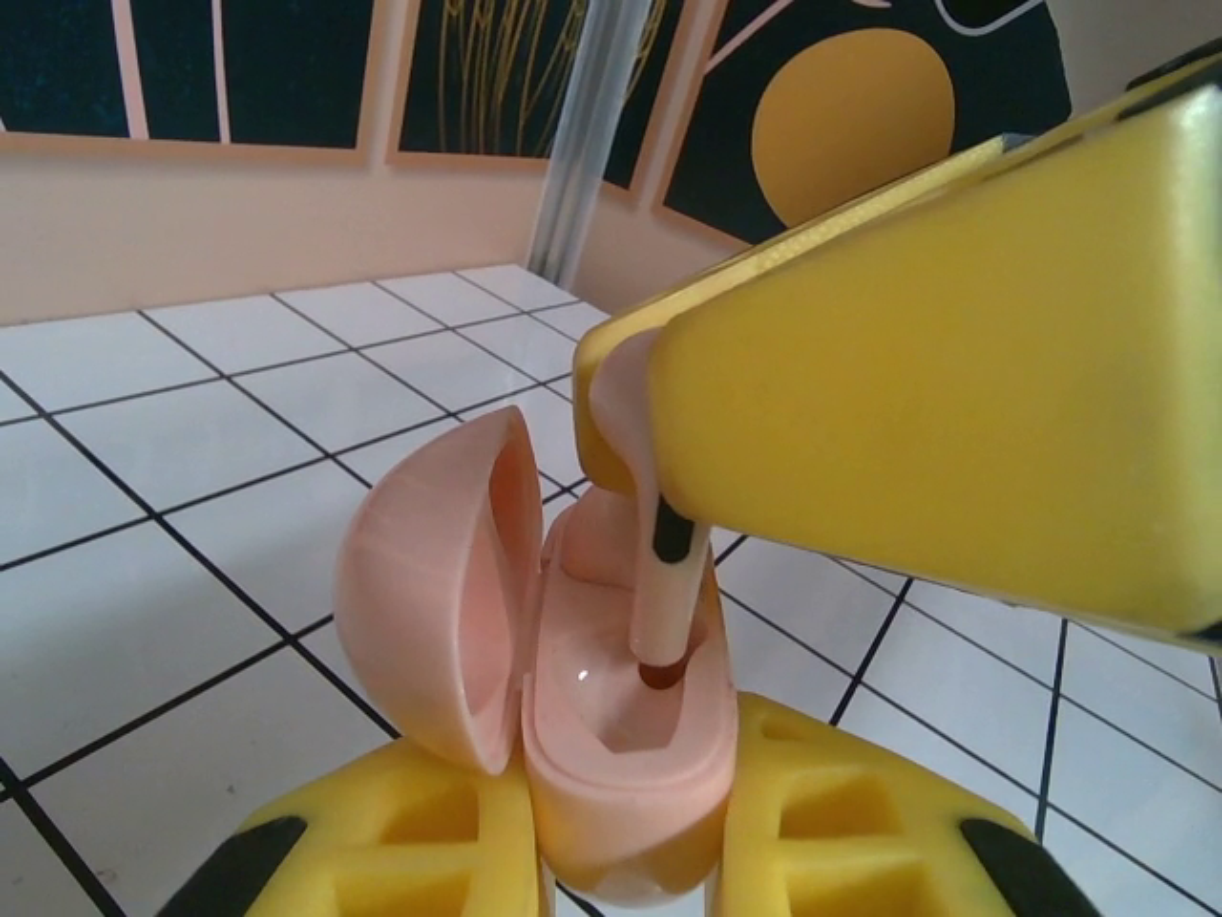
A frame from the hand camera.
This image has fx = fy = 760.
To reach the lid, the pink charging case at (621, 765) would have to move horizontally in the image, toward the left.
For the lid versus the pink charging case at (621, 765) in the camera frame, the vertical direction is up.
